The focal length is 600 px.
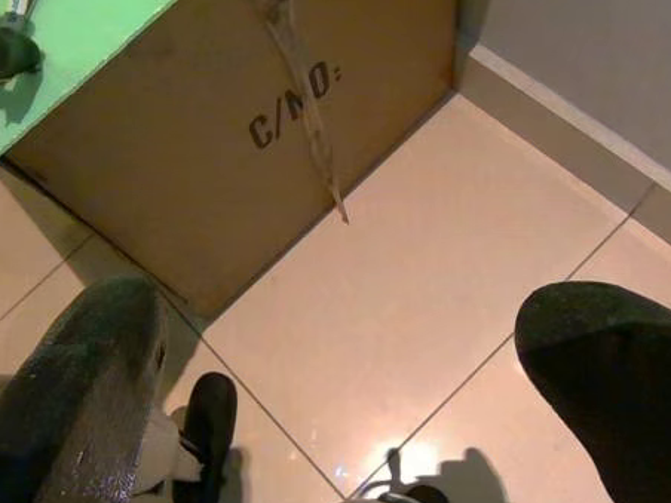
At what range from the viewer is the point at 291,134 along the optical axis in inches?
24.18

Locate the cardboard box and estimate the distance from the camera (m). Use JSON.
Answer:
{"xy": [263, 109], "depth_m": 0.552}

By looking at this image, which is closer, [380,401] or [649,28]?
[649,28]

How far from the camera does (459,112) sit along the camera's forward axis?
854mm

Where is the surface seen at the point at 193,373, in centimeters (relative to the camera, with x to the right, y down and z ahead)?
(-18.6, 16.0, 76.2)

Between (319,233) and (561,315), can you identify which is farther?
(319,233)

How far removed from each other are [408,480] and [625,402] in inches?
25.63

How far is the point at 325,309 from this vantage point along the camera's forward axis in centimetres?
77.1

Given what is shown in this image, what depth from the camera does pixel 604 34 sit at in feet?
2.082

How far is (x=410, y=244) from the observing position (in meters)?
0.790

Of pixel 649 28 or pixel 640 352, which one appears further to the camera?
pixel 649 28

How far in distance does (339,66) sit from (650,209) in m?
0.429

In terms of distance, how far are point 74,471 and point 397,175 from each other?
2.589 feet

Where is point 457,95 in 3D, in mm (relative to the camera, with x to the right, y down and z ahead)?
(175, -222, 866)

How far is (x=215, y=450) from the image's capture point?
27.11 inches

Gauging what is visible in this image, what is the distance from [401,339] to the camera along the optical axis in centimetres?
74.3

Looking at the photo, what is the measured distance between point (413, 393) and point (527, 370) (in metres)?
0.638

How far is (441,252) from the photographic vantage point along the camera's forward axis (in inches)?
30.68
